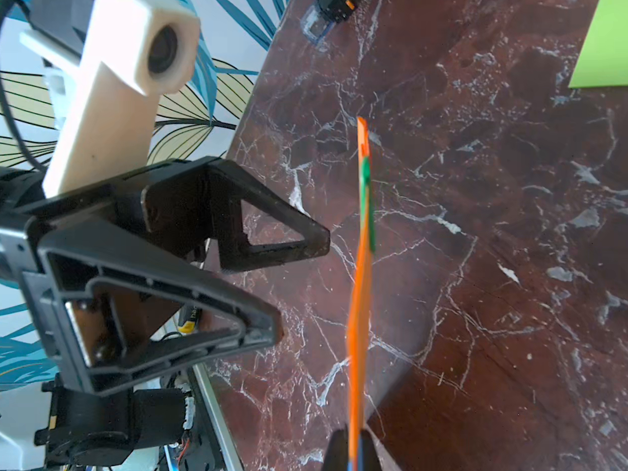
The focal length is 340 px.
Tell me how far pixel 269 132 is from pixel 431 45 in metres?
0.245

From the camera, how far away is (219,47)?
591 mm

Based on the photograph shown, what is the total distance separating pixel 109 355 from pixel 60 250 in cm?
4.4

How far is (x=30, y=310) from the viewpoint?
14.5 centimetres

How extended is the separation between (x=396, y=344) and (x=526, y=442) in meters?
0.100

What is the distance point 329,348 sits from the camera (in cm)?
30.2

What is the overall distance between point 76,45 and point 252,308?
0.110 meters

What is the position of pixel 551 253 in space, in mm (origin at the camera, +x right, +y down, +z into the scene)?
(140, 10, 186)

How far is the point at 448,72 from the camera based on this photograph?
0.901ft

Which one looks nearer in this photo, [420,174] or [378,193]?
[420,174]

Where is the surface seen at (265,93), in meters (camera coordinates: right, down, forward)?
(-0.067, -0.191, 0.514)

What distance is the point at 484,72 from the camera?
24.9 centimetres

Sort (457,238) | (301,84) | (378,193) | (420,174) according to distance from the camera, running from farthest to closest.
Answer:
(301,84)
(378,193)
(420,174)
(457,238)

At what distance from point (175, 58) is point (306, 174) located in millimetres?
242

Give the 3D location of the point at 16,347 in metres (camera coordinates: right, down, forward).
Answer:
(-0.510, 0.184, 0.635)

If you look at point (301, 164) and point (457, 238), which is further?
point (301, 164)

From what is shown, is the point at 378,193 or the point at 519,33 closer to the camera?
the point at 519,33

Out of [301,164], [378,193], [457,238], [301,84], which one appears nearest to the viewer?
[457,238]

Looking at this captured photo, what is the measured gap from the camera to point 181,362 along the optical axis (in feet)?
0.459

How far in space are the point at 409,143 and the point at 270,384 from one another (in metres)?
0.260

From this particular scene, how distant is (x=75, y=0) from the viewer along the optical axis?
5.13 inches

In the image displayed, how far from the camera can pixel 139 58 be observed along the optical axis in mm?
135

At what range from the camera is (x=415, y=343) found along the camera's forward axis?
23.9 centimetres
